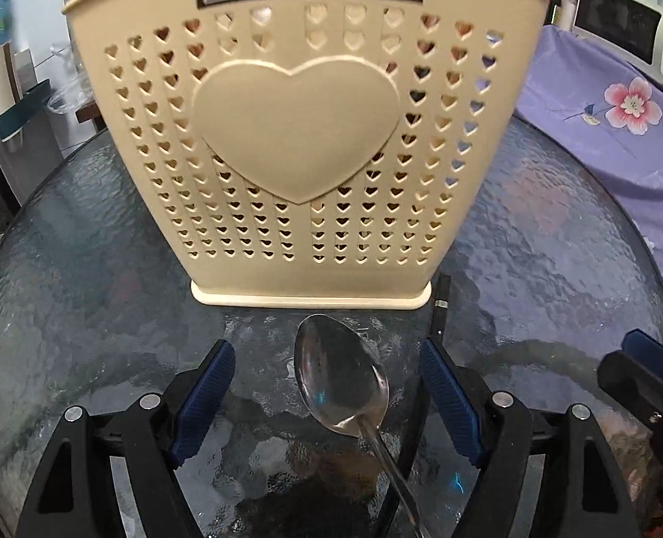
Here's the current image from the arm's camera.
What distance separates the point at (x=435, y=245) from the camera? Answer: 11.7 centimeters
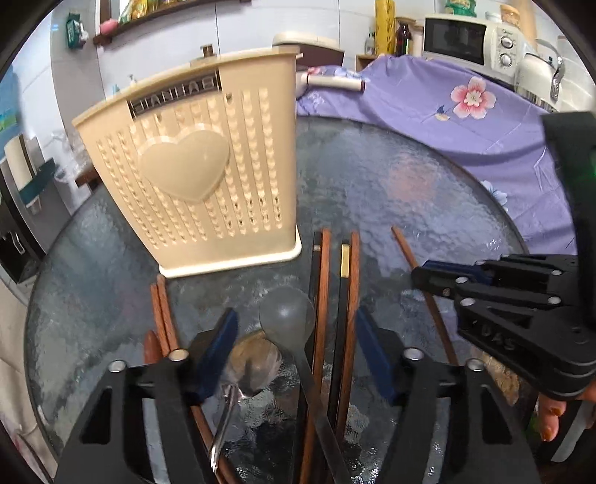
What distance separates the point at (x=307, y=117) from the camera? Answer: 51.4 centimeters
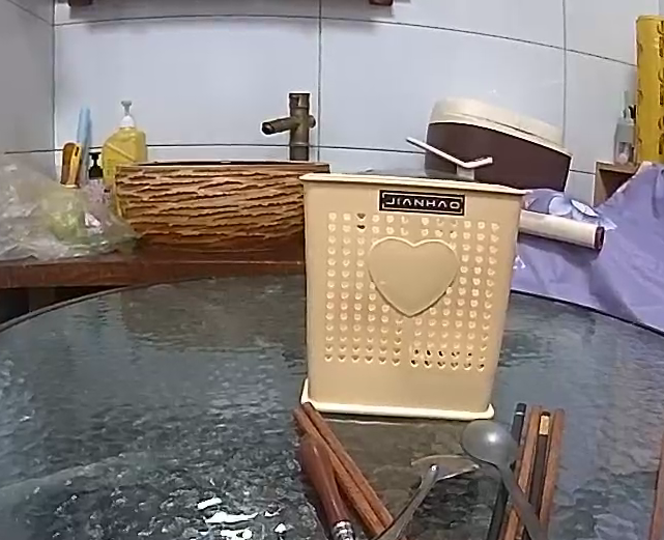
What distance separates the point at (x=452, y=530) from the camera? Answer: 28.9 centimeters
